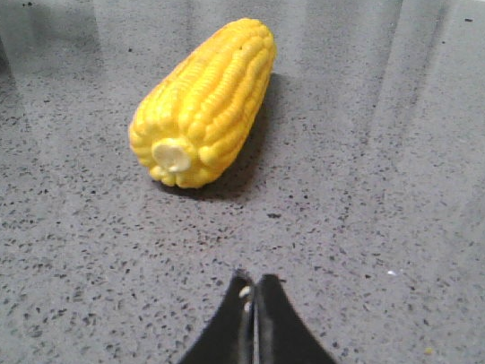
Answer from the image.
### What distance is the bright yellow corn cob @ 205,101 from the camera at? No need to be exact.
Around 0.20 meters.

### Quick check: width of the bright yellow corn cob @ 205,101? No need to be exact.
Around 0.05 meters.

